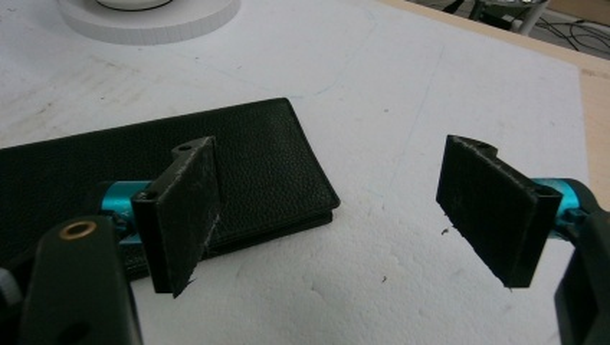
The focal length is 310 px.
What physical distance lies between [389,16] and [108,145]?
0.293 m

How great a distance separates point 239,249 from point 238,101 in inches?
4.61

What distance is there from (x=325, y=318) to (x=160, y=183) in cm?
10.5

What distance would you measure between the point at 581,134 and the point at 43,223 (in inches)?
13.72

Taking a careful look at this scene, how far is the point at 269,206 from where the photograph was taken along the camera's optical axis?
0.161 meters

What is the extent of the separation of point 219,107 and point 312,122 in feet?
0.226

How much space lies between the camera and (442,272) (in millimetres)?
162

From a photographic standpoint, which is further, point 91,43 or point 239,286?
point 91,43

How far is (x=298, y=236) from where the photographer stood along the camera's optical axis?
0.170 m

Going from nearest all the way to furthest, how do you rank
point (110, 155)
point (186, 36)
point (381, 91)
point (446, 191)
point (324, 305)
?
1. point (446, 191)
2. point (324, 305)
3. point (110, 155)
4. point (381, 91)
5. point (186, 36)

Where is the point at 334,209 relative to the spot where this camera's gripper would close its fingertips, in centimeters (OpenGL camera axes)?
(0.7, -1.3, -5.1)

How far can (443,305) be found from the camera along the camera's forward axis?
15.2 centimetres

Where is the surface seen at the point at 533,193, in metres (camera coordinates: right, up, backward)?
(0.053, -0.005, -0.072)

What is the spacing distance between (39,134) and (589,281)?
26.8 centimetres

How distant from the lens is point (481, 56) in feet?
0.964

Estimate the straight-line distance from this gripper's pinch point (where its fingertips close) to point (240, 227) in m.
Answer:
0.060

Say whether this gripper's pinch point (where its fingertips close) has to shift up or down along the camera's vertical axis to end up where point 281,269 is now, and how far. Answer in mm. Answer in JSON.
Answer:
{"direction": "down", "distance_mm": 43}

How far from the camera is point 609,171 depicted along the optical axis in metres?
0.214

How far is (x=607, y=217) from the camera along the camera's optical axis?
2.80 inches

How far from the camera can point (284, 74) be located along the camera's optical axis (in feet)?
0.837

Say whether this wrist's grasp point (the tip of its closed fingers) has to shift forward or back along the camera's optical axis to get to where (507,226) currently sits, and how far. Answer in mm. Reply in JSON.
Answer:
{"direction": "back", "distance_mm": 33}

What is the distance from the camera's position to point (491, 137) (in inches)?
8.91

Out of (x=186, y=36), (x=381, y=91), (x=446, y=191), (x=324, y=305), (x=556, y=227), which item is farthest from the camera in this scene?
(x=186, y=36)

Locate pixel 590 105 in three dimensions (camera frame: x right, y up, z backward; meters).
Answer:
(0.238, 0.055, -0.259)

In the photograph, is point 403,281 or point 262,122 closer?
point 403,281

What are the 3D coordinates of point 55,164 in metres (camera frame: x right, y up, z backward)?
(-0.134, 0.004, -0.167)
